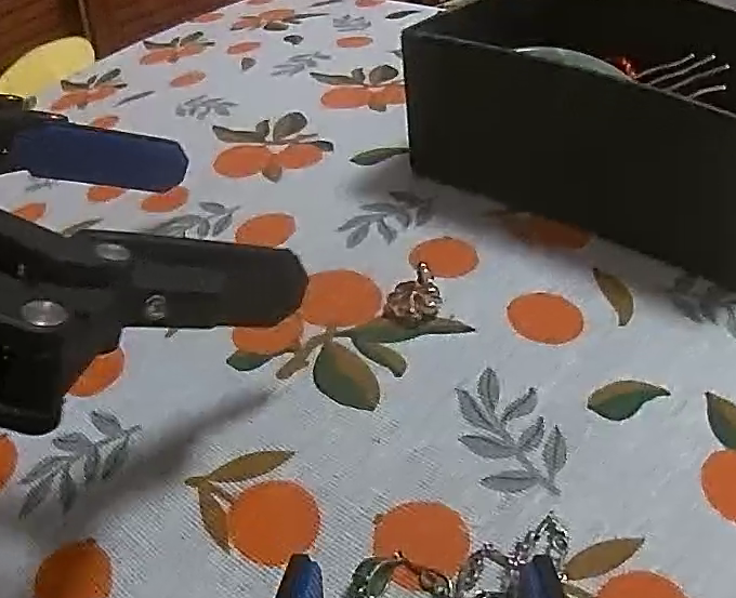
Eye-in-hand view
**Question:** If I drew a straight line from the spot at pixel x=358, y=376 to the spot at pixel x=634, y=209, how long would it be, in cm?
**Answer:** 9.9

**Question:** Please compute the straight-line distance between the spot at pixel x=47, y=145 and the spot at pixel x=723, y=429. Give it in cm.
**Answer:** 20.9

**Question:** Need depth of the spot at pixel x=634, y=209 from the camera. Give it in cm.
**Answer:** 19.3

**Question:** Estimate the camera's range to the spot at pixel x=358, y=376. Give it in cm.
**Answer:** 17.2

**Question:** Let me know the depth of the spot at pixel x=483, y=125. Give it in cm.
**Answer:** 21.1

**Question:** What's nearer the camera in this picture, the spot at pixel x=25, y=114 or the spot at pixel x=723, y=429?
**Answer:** spot at pixel x=723, y=429

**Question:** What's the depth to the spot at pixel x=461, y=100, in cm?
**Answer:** 21.0

